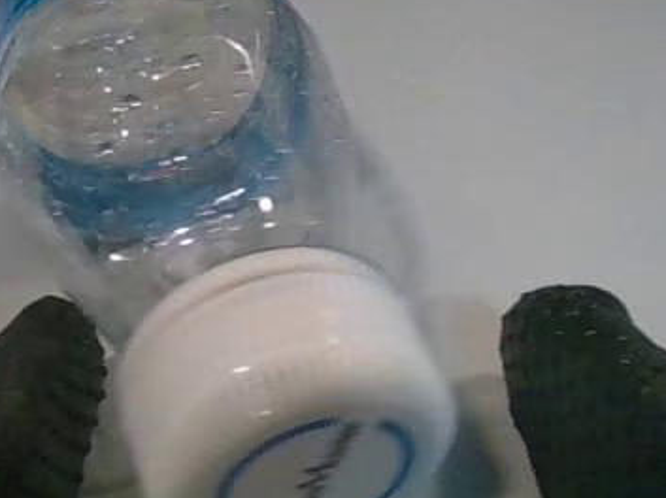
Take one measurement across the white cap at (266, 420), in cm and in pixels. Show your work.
Real size ≈ 3.1 cm
Edge pixels: (134, 463), (436, 366)
Apparent size = sqrt((436 - 134)^2 + (463 - 366)^2) = 317 px
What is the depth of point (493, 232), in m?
0.135
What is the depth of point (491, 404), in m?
0.108
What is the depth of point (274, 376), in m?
0.067
